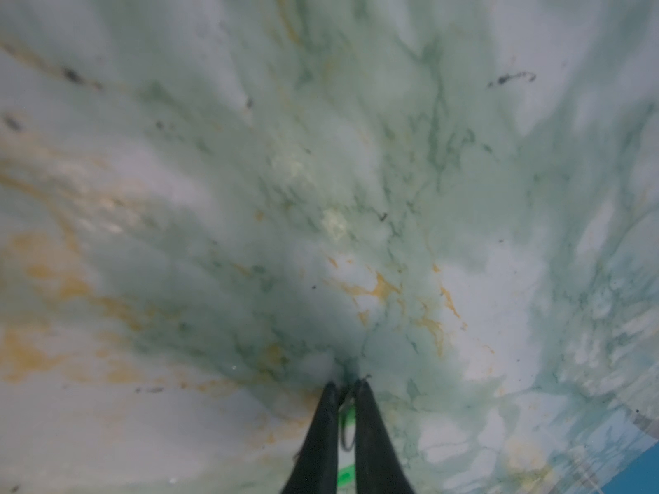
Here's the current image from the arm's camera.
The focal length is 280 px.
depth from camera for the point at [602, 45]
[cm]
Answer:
7.3
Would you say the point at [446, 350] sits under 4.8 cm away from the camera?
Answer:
no
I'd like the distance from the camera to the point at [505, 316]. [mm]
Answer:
115
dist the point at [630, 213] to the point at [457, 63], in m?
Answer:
0.114
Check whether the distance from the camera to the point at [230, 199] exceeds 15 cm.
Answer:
no
